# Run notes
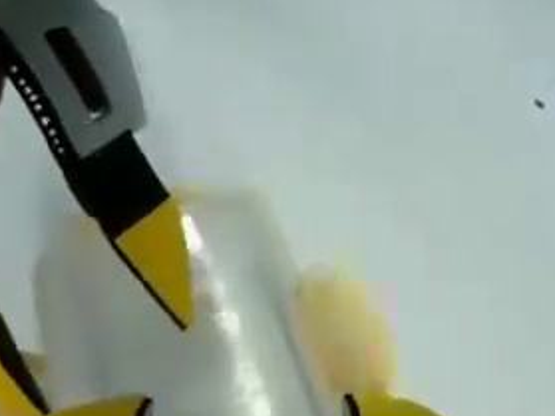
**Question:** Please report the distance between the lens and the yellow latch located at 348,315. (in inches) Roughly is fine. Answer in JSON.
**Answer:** {"value_in": 9}

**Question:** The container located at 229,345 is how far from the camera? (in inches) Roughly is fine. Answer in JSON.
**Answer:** {"value_in": 8}

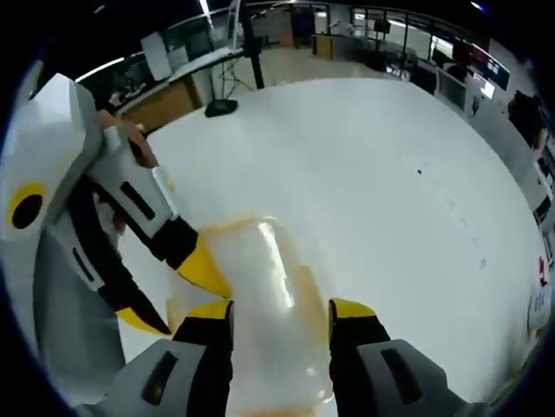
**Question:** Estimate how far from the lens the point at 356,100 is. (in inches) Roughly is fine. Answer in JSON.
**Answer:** {"value_in": 16}

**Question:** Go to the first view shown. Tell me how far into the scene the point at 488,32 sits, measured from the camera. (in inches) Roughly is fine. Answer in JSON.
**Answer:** {"value_in": 14}

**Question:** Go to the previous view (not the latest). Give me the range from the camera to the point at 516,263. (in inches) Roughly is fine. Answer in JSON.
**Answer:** {"value_in": 9}

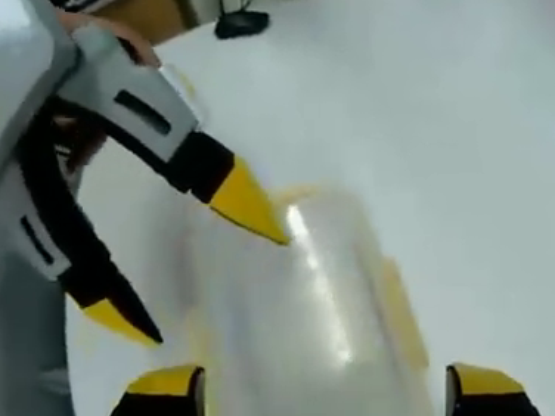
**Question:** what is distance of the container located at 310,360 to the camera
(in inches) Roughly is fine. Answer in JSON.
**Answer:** {"value_in": 8}

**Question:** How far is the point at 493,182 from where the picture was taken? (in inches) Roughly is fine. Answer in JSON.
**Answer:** {"value_in": 9}

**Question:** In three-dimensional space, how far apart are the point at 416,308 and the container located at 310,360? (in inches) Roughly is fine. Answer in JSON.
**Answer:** {"value_in": 3}

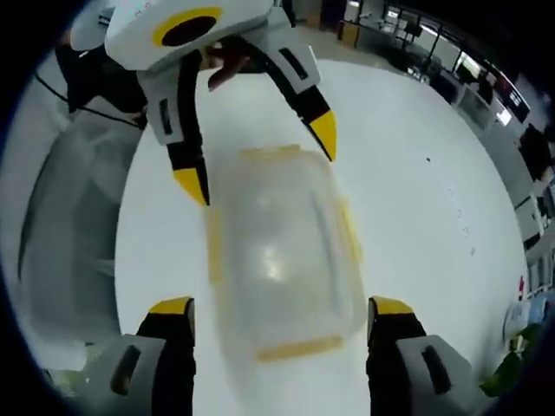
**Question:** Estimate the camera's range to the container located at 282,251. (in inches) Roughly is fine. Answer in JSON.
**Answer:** {"value_in": 8}

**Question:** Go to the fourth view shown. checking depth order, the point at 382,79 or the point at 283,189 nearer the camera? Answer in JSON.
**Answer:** {"value": "point at 283,189"}

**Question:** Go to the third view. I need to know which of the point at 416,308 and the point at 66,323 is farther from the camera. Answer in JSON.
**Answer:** {"value": "point at 66,323"}

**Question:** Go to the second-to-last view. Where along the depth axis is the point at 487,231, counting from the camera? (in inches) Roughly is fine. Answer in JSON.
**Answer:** {"value_in": 8}

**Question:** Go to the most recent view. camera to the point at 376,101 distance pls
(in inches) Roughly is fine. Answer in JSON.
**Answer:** {"value_in": 14}

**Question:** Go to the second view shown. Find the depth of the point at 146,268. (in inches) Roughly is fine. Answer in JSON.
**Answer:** {"value_in": 9}

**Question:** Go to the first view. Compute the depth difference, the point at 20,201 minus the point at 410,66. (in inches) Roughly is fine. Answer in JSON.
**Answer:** {"value_in": -3}

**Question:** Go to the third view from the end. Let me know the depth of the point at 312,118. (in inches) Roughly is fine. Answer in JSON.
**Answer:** {"value_in": 15}

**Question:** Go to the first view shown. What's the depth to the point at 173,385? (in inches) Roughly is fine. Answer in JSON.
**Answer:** {"value_in": 8}

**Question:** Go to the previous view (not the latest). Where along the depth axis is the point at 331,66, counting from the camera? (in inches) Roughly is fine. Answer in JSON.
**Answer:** {"value_in": 15}

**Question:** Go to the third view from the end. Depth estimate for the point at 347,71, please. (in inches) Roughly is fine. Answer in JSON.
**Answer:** {"value_in": 104}

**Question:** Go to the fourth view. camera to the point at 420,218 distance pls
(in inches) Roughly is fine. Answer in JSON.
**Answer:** {"value_in": 9}

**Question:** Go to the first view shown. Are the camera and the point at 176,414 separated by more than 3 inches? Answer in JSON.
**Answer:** {"value": true}

